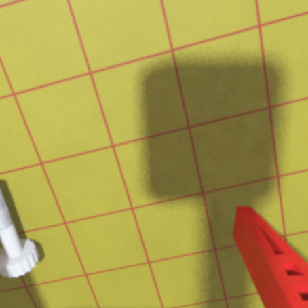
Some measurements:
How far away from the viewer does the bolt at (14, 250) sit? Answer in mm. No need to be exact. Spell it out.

One hundred twenty-nine millimetres.

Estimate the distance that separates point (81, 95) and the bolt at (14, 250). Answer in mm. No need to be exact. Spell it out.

Fifty-eight millimetres.

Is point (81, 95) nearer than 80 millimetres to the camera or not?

No.

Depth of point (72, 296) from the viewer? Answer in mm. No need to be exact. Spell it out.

One hundred fifty-two millimetres.

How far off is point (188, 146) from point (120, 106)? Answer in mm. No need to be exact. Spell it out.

Twenty-five millimetres.

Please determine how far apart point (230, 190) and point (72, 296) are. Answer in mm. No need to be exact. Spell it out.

Seventy-four millimetres.

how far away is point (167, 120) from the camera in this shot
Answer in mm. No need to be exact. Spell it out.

One hundred twenty-three millimetres.

